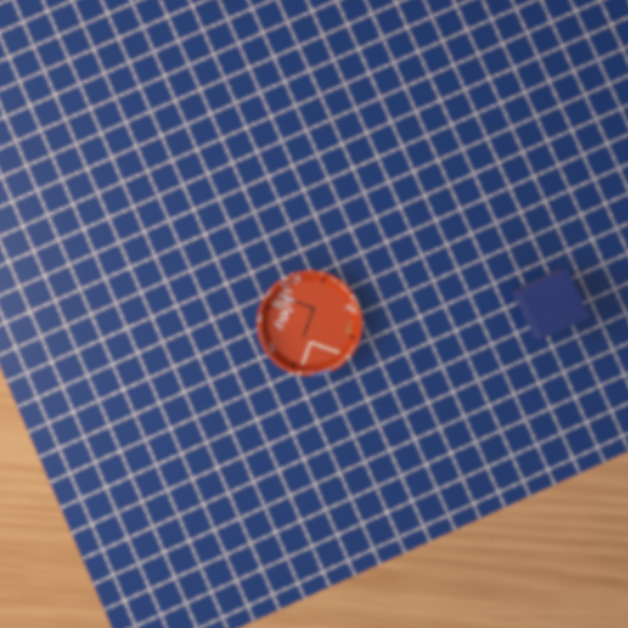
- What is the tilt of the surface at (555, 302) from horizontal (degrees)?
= 0
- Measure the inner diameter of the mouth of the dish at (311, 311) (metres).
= 0.051
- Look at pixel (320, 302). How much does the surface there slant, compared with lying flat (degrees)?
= 0
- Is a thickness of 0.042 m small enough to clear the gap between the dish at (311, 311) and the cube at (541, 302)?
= yes
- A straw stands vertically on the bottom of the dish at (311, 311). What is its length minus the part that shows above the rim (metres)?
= 0.008
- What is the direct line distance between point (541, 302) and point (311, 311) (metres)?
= 0.118
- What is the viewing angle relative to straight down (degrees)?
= 1
